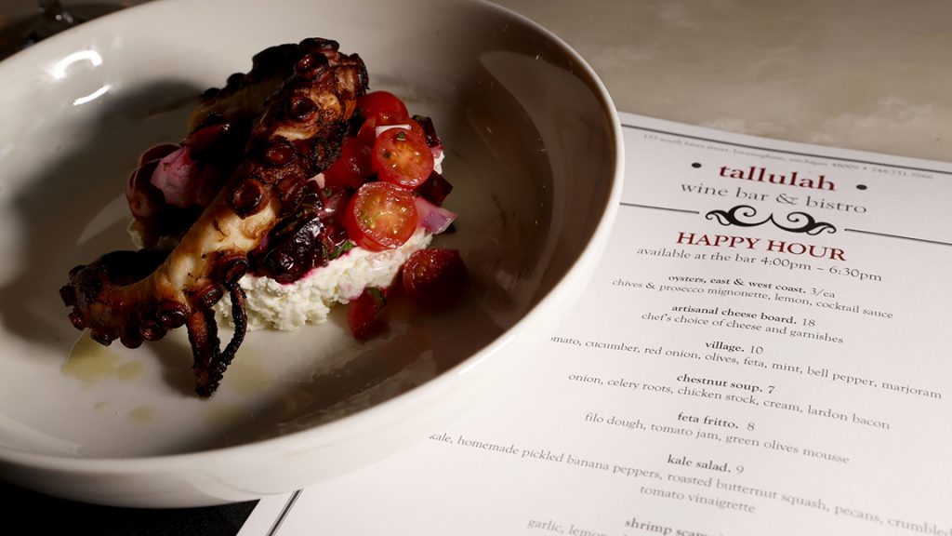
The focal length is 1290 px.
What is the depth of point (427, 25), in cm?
46.7
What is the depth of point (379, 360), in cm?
39.1
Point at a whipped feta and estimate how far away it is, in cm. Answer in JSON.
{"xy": [318, 288], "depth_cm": 40.1}
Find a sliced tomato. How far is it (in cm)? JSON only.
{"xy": [381, 216], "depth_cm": 39.6}
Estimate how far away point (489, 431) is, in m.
0.381
